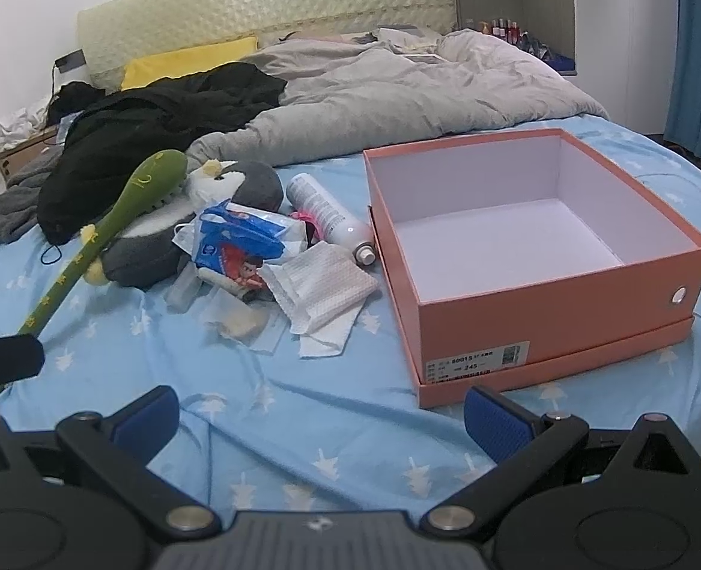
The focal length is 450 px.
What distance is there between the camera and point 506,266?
0.541 meters

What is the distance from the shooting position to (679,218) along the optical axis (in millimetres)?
369

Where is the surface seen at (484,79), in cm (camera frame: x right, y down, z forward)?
(35.9, -53.8, 105.3)

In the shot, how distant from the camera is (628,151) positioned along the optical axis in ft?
2.538

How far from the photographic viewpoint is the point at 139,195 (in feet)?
1.859

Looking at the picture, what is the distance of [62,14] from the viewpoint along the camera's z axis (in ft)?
5.222

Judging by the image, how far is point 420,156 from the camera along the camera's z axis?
0.598 meters

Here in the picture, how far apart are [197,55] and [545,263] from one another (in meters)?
1.822

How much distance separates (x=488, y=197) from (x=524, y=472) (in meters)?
0.627

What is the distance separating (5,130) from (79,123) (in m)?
1.266

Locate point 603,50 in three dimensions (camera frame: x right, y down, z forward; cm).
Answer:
(120.7, -108.7, 163.7)

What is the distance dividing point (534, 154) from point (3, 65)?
2.296m

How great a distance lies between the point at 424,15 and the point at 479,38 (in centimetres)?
73.3

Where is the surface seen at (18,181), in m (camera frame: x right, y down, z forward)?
(-0.980, -0.311, 1.035)

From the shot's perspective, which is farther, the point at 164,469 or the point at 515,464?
the point at 164,469

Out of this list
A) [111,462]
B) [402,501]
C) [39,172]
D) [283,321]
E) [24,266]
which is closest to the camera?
[111,462]

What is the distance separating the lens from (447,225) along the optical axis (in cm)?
63.3

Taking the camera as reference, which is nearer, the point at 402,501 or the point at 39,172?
the point at 402,501

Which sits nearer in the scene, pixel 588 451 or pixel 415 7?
pixel 588 451

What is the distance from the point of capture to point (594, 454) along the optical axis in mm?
79

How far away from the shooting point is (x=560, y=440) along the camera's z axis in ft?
0.254

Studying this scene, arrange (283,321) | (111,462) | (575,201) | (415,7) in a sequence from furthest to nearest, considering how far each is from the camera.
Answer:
(415,7) → (575,201) → (283,321) → (111,462)

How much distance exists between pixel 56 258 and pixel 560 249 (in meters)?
0.855
